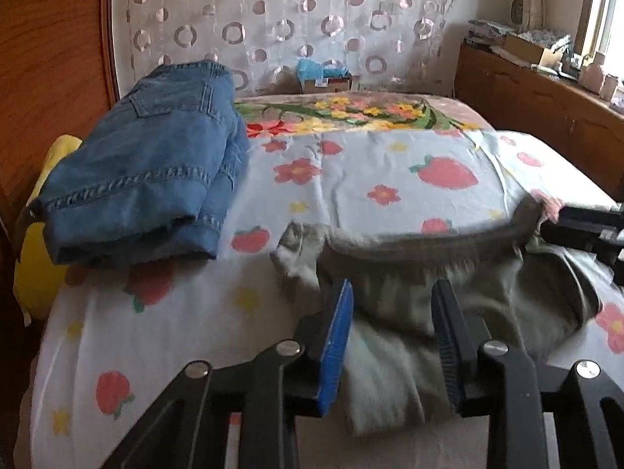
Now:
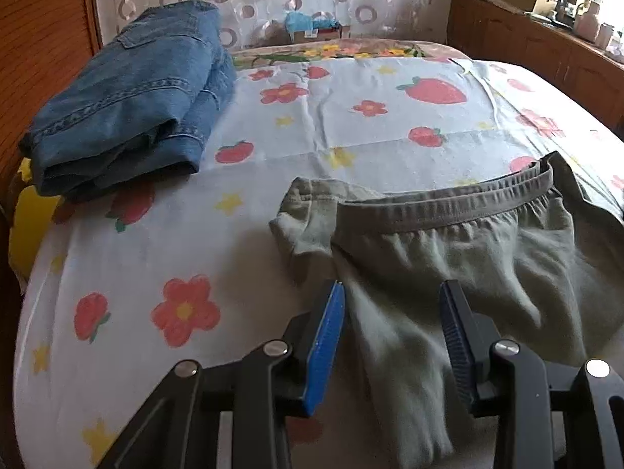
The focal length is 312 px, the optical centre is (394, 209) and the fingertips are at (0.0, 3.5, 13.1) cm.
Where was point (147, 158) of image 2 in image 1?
[165, 244]
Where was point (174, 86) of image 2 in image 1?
[190, 176]
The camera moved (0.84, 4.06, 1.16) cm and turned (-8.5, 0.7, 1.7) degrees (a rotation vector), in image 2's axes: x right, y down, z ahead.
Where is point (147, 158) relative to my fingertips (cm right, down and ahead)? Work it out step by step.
In image 1: (165, 244)
Lens distortion: too large to triangulate
Estimated depth ≈ 16.9 cm
Right of the camera ≈ -17.6 cm
Down from the camera ≈ -3.6 cm
From the fingertips = (right, down, depth) − fingertips = (-17.6, -3.6, 16.9) − (0.0, 3.5, 13.1) = (-17.6, -7.1, 3.8) cm
Is that point where the fingertips would close? no
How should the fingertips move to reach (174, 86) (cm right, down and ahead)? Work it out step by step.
In image 1: (190, 176)
Lens distortion: too large to triangulate
Estimated depth ≈ 16.8 cm
Right of the camera ≈ -15.6 cm
Down from the camera ≈ -8.8 cm
From the fingertips = (right, down, depth) − fingertips = (-15.6, -8.8, 16.8) − (0.0, 3.5, 13.1) = (-15.6, -12.3, 3.7) cm
Is that point where the fingertips would close? no
